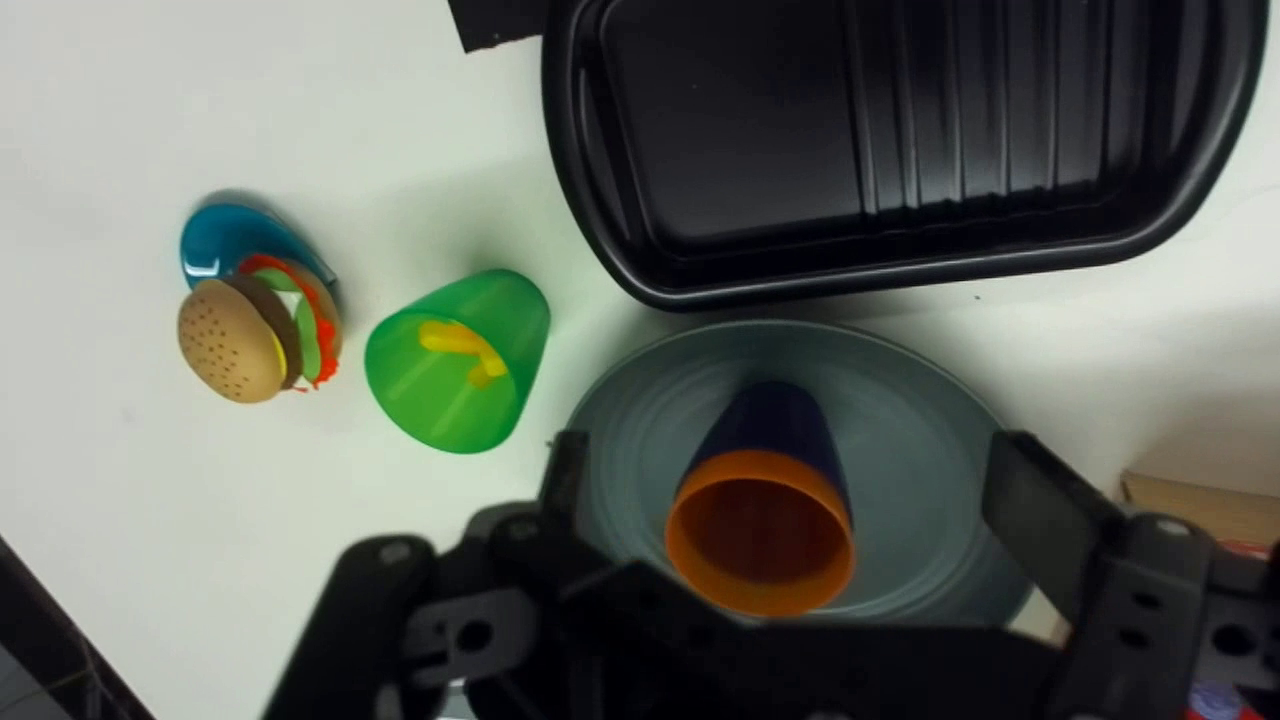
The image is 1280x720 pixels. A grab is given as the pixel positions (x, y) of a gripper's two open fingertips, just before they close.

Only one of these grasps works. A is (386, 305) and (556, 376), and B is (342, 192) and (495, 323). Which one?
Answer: A

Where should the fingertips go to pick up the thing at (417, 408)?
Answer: [[413, 281], [549, 397]]

